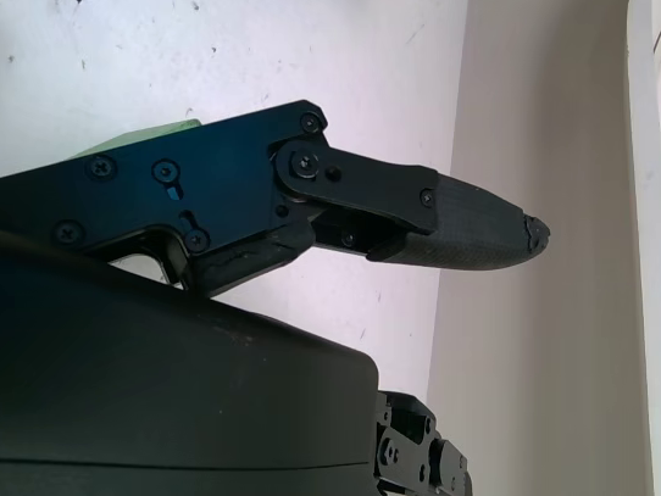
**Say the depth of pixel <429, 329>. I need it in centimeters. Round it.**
67cm

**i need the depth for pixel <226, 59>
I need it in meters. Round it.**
0.31m

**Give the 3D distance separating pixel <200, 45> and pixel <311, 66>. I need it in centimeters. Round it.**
13cm

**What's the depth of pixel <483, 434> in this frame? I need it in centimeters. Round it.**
76cm

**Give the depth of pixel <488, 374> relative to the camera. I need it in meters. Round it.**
0.78m

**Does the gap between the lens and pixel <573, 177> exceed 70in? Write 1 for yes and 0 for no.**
0

